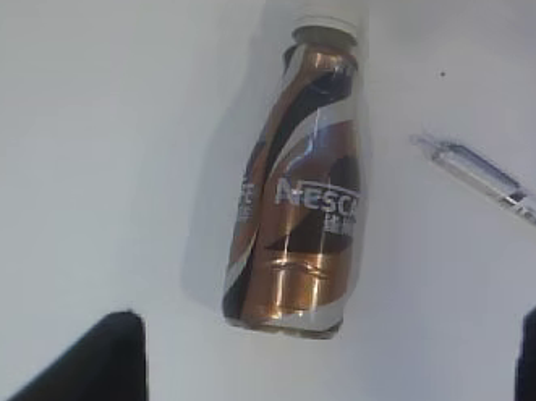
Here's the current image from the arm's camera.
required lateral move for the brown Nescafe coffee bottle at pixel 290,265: left
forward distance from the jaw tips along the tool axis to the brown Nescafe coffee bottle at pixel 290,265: 210mm
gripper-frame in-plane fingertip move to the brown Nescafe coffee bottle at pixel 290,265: left by 16mm; down by 98mm
